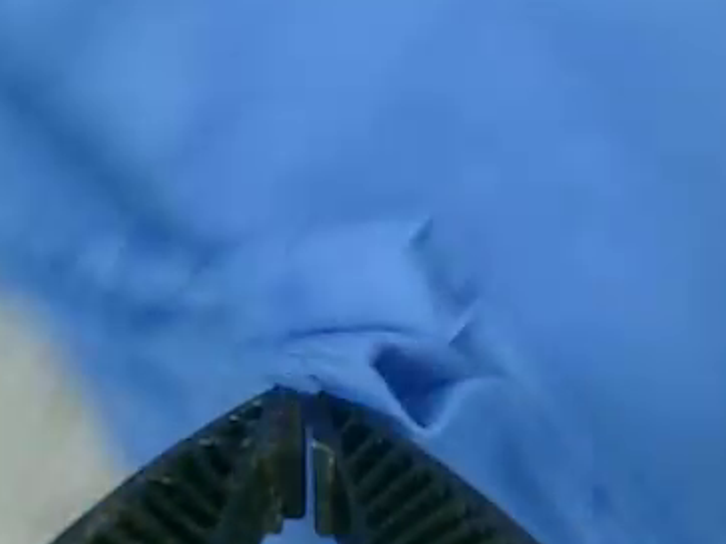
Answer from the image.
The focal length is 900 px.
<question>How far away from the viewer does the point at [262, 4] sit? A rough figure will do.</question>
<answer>13 cm.</answer>
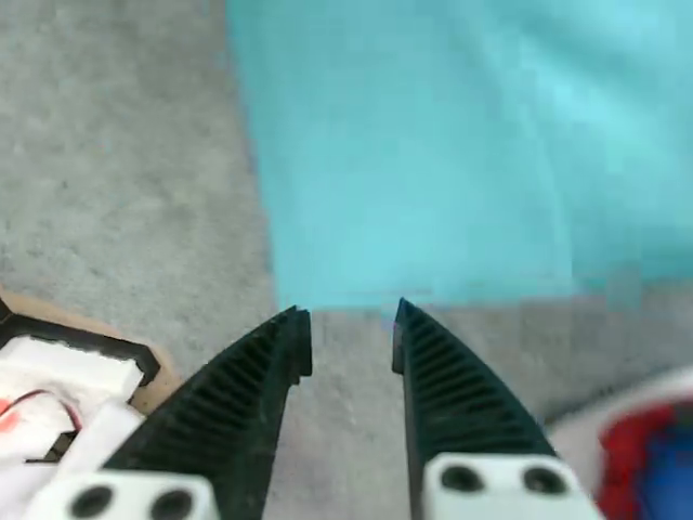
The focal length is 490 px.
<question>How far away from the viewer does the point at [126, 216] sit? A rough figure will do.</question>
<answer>17 cm.</answer>
